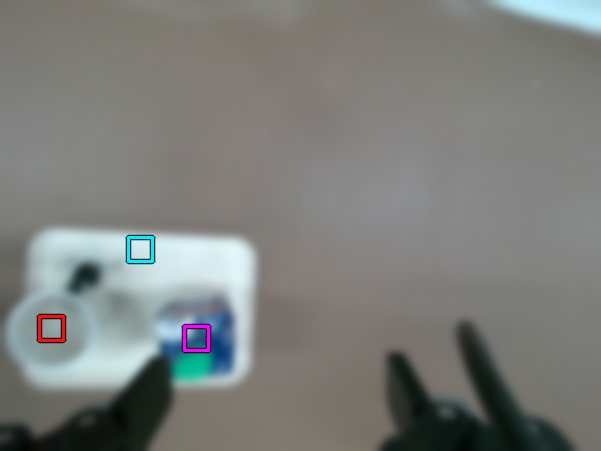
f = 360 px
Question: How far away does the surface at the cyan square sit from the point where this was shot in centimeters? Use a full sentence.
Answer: The surface at the cyan square appears at a camera distance of 51.8 cm.

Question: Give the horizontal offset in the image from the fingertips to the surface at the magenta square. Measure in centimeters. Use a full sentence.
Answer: To line the gripper up with the surface at the magenta square, it needs to move 8.6 cm left.

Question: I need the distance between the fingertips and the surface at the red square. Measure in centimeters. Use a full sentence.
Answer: The distance separating the surface at the red square from the fingertips is 43.9 cm.

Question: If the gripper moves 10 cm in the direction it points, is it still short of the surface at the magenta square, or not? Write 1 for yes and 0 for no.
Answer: 1

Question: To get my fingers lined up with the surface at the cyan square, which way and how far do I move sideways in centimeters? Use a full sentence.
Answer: The lateral shift required before the jaws line up with the surface at the cyan square is 21.8 cm left.

